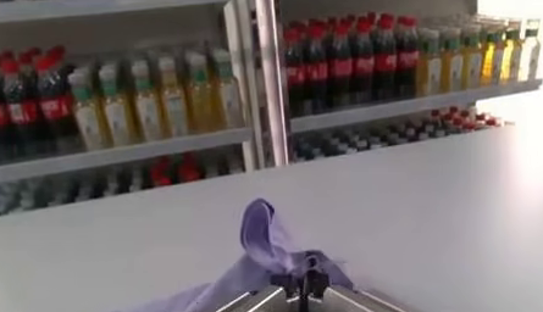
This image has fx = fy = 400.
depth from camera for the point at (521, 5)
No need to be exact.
1374mm.
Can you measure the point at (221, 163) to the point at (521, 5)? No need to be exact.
1139mm.
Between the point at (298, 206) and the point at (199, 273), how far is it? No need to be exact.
152mm.
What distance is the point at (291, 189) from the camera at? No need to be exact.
514mm.
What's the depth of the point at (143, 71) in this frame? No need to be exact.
1031mm.
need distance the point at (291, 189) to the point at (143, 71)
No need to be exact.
674mm.
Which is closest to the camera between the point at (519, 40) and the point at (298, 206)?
The point at (298, 206).
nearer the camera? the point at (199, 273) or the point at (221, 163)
The point at (199, 273).
